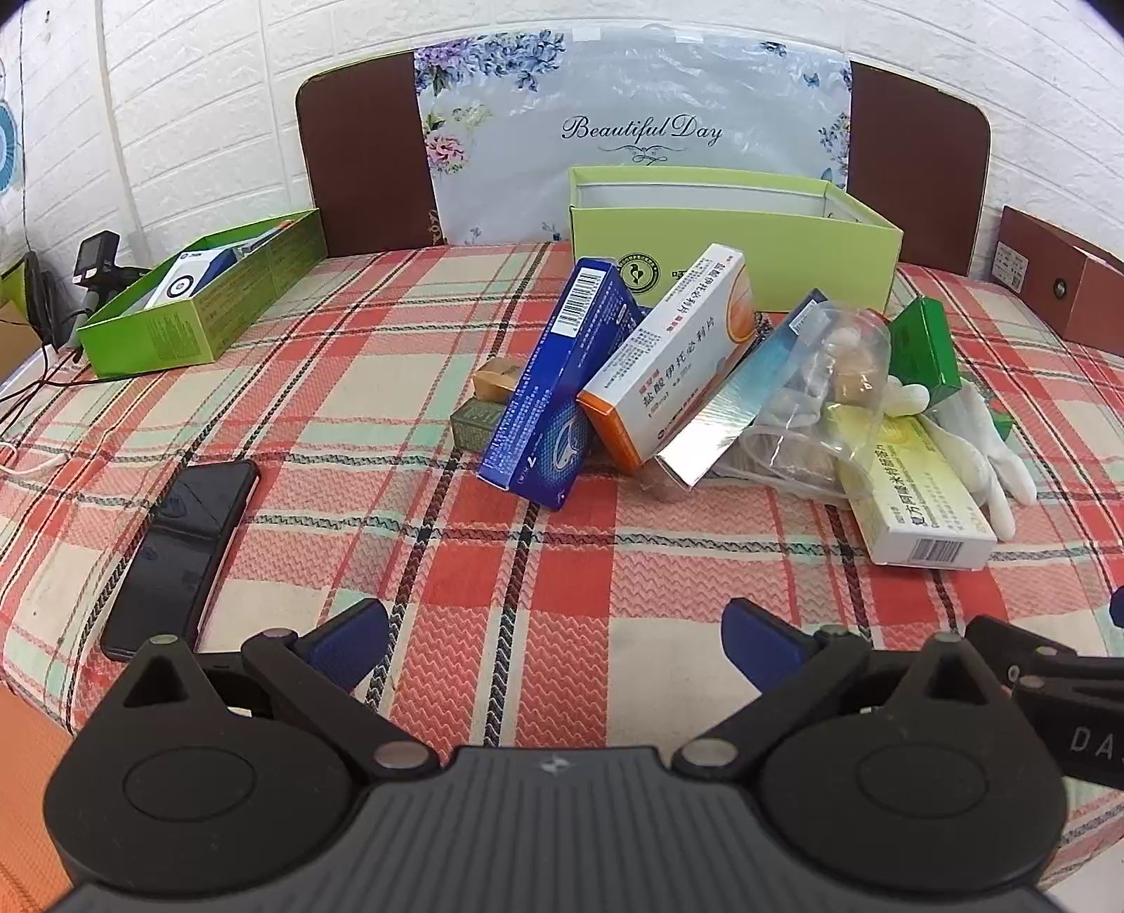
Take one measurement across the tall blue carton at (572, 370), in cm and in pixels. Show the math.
Physical span ≈ 10.7 cm
Edge pixels: (517, 493), (618, 271)
Apparent span = √((618 - 517)² + (493 - 271)²) = 244 px
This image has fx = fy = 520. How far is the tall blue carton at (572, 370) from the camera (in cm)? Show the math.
Distance from the camera = focal length × physical span / apparent span = 520 × 10.7 / 244 = 22.8 cm
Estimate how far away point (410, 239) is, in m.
0.58
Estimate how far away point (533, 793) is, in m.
0.05
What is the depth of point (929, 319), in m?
0.24
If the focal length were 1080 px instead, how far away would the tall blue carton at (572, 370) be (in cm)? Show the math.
Distance from the camera = focal length × physical span / apparent span = 1080 × 10.7 / 244 = 47.4 cm
